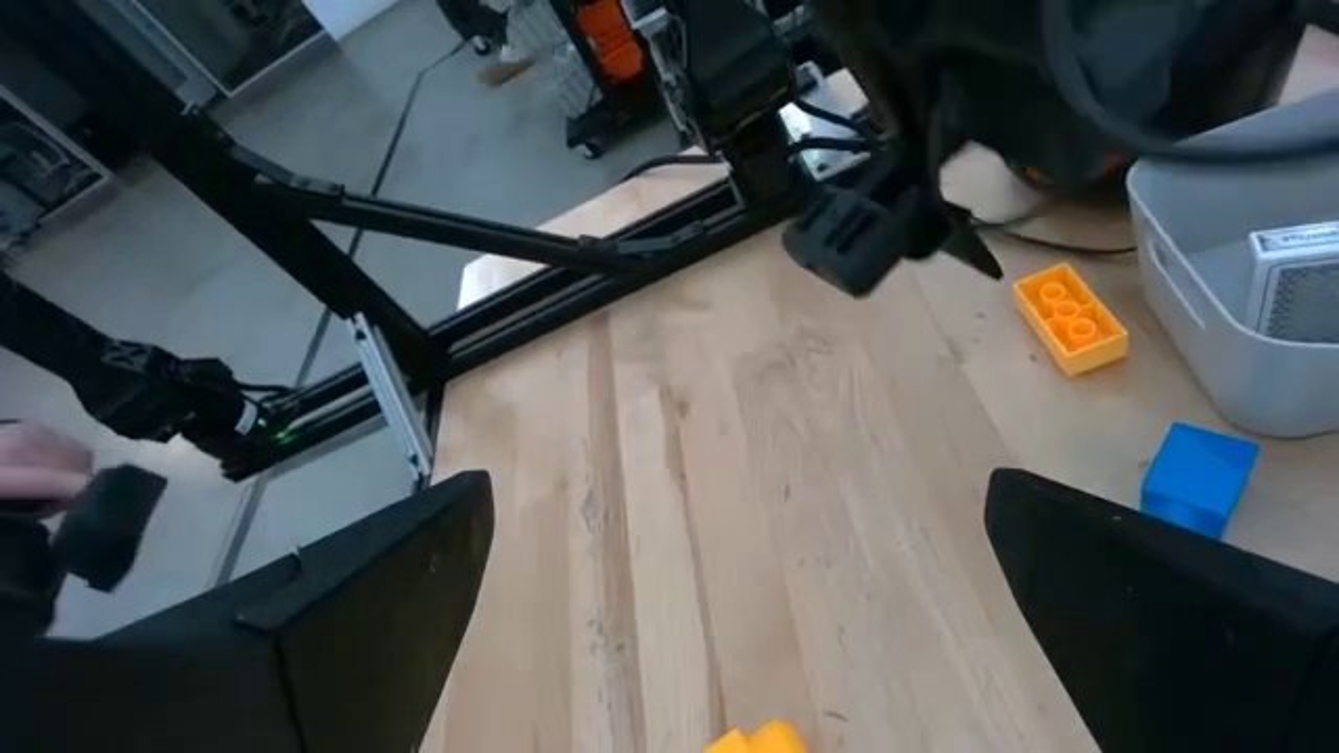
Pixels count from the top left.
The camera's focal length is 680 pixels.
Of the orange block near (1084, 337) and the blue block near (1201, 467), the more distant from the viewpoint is the orange block.
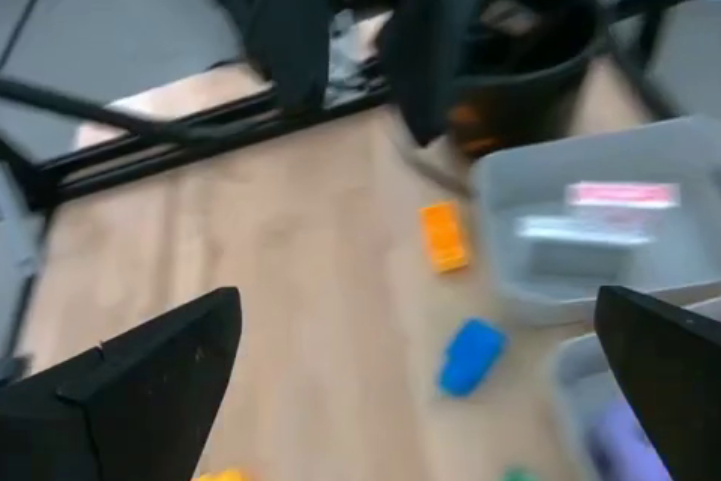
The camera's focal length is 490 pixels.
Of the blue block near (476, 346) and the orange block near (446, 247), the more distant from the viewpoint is the orange block.
